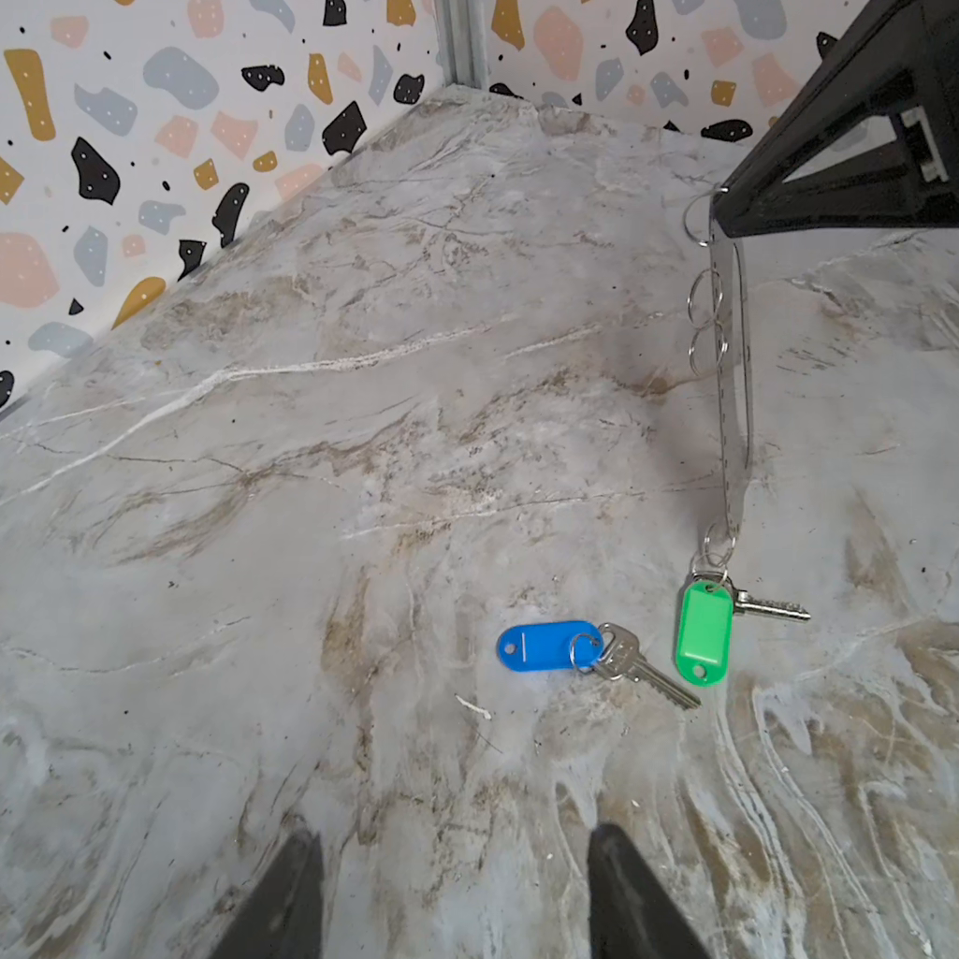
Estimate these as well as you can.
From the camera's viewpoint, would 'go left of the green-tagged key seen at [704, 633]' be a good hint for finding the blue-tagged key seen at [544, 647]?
Yes
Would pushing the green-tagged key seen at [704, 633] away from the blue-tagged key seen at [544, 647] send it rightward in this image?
Yes
